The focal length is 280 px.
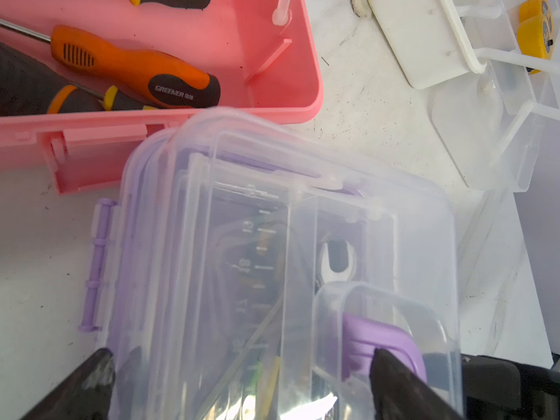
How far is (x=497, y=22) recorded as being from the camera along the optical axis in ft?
1.05

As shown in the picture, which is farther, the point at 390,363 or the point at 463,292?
the point at 463,292

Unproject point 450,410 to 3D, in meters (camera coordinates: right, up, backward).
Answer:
(0.041, -0.046, -0.073)

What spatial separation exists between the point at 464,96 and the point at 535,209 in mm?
331

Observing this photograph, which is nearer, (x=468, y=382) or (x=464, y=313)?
(x=468, y=382)

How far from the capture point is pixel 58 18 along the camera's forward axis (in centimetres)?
15.9

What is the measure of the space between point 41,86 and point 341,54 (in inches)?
11.17

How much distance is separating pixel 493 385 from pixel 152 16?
324mm

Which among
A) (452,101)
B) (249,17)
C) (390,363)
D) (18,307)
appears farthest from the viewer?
(452,101)

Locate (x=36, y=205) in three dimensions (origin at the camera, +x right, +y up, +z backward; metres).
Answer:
(-0.141, 0.003, -0.144)

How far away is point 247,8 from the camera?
0.723ft

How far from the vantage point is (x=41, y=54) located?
0.493 ft

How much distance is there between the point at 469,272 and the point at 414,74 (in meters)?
0.27

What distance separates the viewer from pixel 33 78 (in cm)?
12.6

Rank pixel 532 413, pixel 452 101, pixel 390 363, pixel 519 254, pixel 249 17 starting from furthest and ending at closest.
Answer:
1. pixel 519 254
2. pixel 452 101
3. pixel 249 17
4. pixel 532 413
5. pixel 390 363

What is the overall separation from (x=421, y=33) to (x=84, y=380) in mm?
425

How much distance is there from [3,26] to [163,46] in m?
0.09

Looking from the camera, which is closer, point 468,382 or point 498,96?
point 468,382

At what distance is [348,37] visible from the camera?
0.33 m

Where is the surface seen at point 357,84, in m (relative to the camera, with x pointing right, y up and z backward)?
(0.084, 0.133, -0.325)

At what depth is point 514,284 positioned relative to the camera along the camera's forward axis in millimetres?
506

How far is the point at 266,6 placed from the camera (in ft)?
0.67

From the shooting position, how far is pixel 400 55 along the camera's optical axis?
37.1 centimetres
